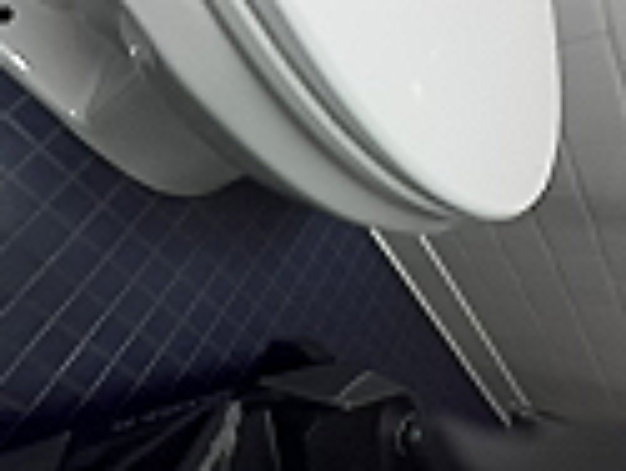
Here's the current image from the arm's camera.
As for the surface at (157,383) and the surface at (57,363), the farther away is the surface at (157,383).
Comparing the surface at (608,363) with the surface at (252,363), the object at greater depth is the surface at (608,363).
From the lens, the surface at (12,182) is about 52.1 centimetres away.
Of the surface at (67,413) and the surface at (152,278), the one nearer the lens is the surface at (67,413).
The distance of the surface at (152,278) from the surface at (157,383) is about 15.4 centimetres.
The segment joining the surface at (12,182) and the surface at (67,413) has a length of 29.6 centimetres.
